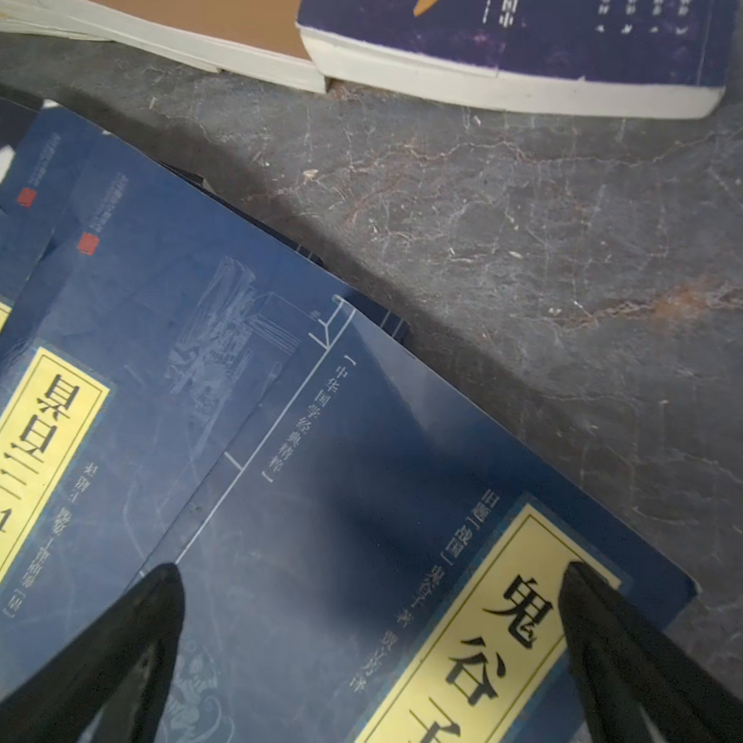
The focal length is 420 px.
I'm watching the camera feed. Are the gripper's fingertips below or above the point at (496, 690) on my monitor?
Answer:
above
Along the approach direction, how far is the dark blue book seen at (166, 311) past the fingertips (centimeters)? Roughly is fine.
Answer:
8 centimeters
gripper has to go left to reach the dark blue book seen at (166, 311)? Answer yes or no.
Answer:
yes
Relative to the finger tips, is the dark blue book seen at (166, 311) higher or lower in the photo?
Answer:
higher
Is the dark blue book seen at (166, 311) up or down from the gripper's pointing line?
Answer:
up
